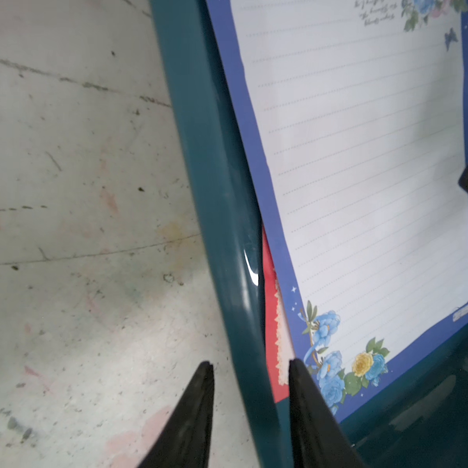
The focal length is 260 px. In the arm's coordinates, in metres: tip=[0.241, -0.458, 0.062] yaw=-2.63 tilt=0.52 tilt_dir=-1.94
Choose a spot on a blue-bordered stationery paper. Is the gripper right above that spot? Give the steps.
Blue-bordered stationery paper: pixel (351, 77)
Spot straight below the gripper: (216, 321)
Error right in the image ≈ 0.070 m
Error up in the image ≈ 0.114 m
Image right, in the arm's axes = (cos(yaw), sin(yaw)) = (cos(-2.63), sin(-2.63)) = (-0.872, -0.490)
Image up, in the arm's axes = (-sin(yaw), cos(yaw)) = (0.490, -0.872)
Move = error right × image right + error up × image up = 0.070 × (-0.872, -0.490) + 0.114 × (0.490, -0.872) = (-0.005, -0.134) m
New position = tip + move = (0.241, -0.458) + (-0.005, -0.134) = (0.236, -0.592) m
Distance to move = √((-0.005)² + (-0.134)²) = 0.134 m
Lined up (within 0.02 m)? 0.134 ≥ 0.02, so no
